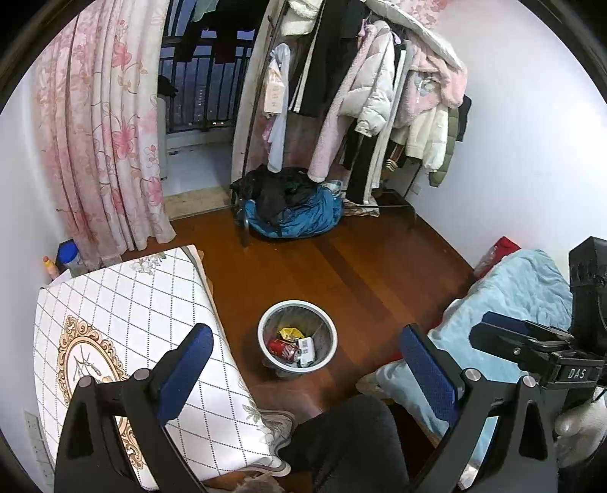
What's the spatial distance between the surface at (393, 299) and the surface at (194, 280)? 1052 mm
What's the spatial distance between the surface at (241, 127) and the surface at (193, 132)? 1469 mm
What's the spatial distance between the surface at (254, 431) and the surface at (360, 110)? 1147 mm
Give me the range from the camera to the surface at (194, 280). 533 mm
Which has the larger distance to the camera, the surface at (445, 190) or the surface at (241, 127)? the surface at (445, 190)
What's nearer the camera in this picture, the surface at (254, 431) or the surface at (193, 132)? the surface at (254, 431)
The surface at (393, 299) closer than 700 mm to the lens? Return a boolean. false
